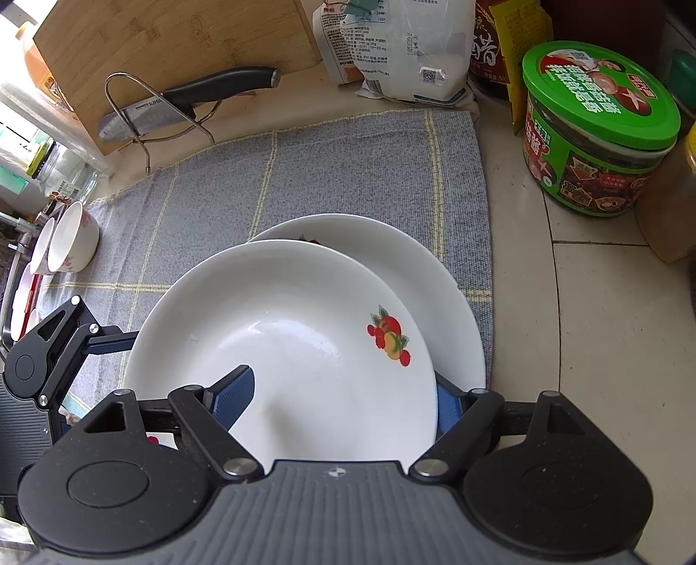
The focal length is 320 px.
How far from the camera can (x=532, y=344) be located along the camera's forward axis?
0.519ft

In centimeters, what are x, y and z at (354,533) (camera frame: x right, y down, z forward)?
(0.3, 3.6, 4.0)

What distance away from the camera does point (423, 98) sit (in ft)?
0.71

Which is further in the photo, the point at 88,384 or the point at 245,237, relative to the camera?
the point at 88,384

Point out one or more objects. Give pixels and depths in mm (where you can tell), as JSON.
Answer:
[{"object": "wire stand", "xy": [159, 101]}, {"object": "green-lidded jar", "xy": [599, 131]}, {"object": "grey mat", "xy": [348, 174], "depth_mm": 238}, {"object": "top plate", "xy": [296, 330], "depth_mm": 161}, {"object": "cutting board", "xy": [174, 38]}]

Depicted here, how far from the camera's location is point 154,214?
0.33 m

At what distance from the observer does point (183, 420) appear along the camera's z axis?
0.07 metres

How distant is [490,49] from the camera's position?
0.17m

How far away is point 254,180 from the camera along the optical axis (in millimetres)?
276

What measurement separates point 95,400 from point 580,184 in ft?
1.57

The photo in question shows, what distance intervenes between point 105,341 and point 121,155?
0.46 m

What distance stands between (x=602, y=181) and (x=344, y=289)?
0.521ft

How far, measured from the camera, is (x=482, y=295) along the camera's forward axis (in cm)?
17.4

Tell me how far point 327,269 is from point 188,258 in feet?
0.63

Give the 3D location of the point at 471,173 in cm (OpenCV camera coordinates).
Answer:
(9.1, -8.4, 19.5)

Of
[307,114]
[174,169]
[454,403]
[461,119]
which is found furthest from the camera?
[174,169]

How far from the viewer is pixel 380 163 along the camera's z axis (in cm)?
22.9

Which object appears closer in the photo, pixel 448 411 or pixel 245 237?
pixel 448 411
